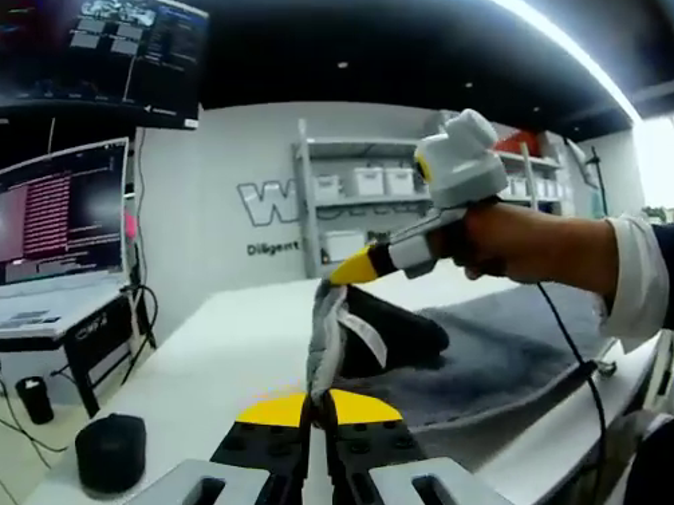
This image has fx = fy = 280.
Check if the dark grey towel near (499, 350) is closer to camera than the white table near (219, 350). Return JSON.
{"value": true}
